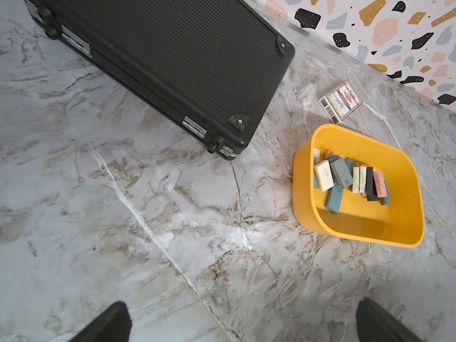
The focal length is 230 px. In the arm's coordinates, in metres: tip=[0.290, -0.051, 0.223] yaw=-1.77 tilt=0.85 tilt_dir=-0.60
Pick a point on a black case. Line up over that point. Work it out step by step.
Black case: pixel (164, 28)
Spot straight below the gripper: (173, 274)
Offset right in the image ≈ -0.044 m
Offset up in the image ≈ 0.275 m
Image right, in the arm's axes = (cos(yaw), sin(yaw)) = (cos(-1.77), sin(-1.77)) = (-0.198, -0.980)
Image up, in the arm's axes = (-sin(yaw), cos(yaw)) = (0.980, -0.198)
Move = offset right × image right + offset up × image up = -0.044 × (-0.198, -0.980) + 0.275 × (0.980, -0.198) = (0.278, -0.011) m
Target = tip + move = (0.290, -0.051) + (0.278, -0.011) = (0.568, -0.062) m
Distance to move = √(0.278² + (-0.011)²) = 0.278 m
Lined up to begin with (within 0.02 m)? 0.278 ≥ 0.02, so no
